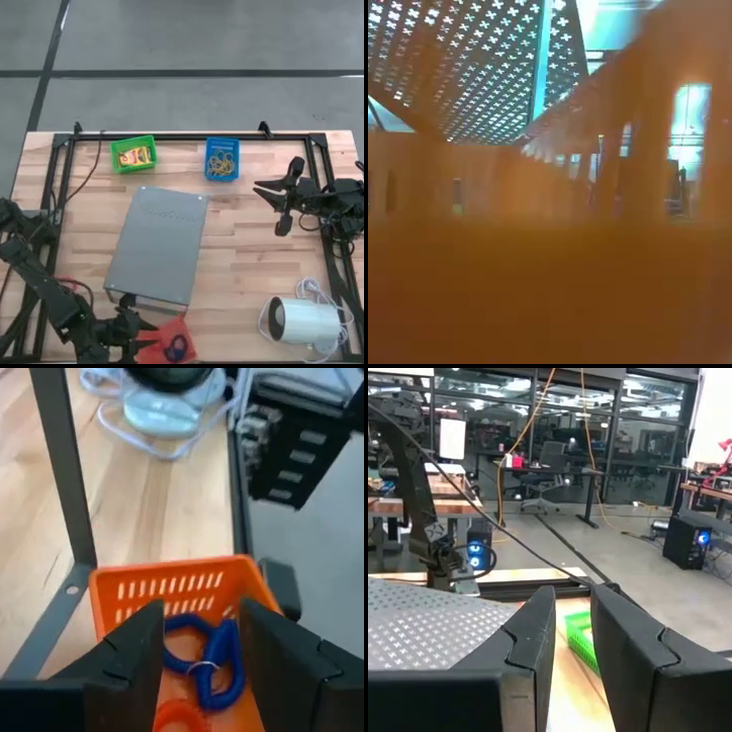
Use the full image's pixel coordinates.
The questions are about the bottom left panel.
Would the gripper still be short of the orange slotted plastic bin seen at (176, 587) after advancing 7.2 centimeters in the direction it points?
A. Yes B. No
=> A. Yes
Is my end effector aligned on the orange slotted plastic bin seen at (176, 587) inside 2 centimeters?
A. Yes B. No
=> B. No
